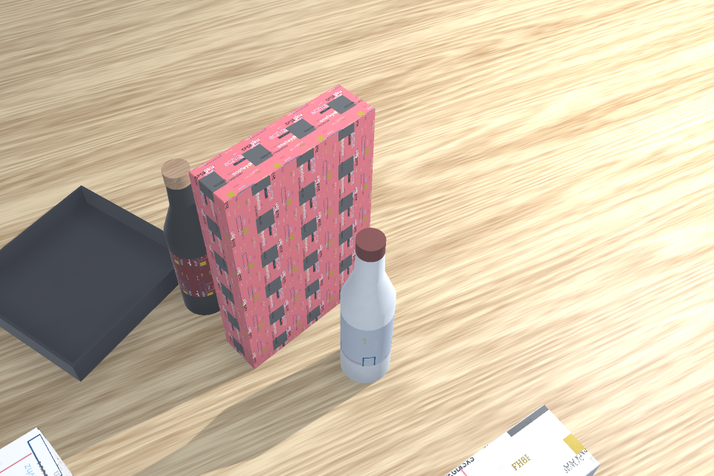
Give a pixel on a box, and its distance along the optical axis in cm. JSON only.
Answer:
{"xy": [286, 219], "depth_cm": 72.7}

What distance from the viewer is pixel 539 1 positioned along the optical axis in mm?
1397

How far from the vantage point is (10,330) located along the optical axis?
88.0 cm

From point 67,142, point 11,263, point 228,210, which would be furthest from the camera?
point 67,142

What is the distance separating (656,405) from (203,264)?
556 millimetres

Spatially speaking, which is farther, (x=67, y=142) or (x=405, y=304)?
(x=67, y=142)

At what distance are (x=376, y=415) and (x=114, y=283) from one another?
1.265 ft

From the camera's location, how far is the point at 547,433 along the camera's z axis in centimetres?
63.4

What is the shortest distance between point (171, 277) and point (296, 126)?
1.060 ft

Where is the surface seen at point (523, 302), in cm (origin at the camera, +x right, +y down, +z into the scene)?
(21.6, 8.4, 93.4)

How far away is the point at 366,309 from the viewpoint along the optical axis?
74.2cm

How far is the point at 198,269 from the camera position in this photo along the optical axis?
2.760 ft

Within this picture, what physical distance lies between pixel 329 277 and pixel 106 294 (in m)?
0.298

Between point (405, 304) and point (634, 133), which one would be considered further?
point (634, 133)

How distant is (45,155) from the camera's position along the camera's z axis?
3.596 feet

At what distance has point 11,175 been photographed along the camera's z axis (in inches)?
42.01

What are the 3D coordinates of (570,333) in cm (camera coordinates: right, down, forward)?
(27.0, 12.0, 90.4)

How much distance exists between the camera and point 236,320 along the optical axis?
0.809 meters
